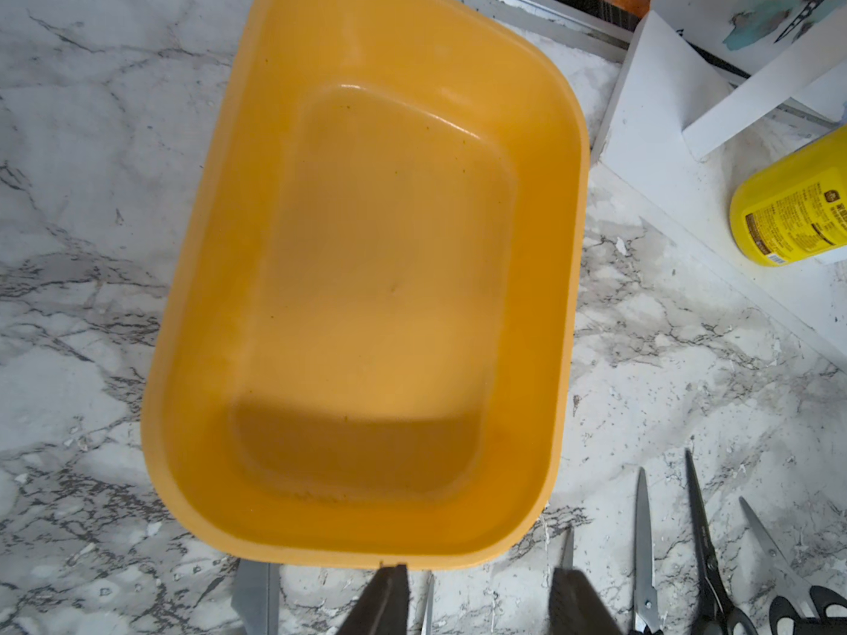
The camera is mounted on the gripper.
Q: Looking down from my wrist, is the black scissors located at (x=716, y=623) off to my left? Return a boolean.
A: false
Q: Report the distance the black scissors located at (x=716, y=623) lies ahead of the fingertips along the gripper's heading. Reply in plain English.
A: The black scissors located at (x=716, y=623) lies ahead of the gripper tips, along the gripper axis, by 0.116 meters.
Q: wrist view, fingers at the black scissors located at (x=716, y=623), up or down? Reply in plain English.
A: As shown by the wrist cam, the gripper reaches the black scissors located at (x=716, y=623) in aim by moving down.
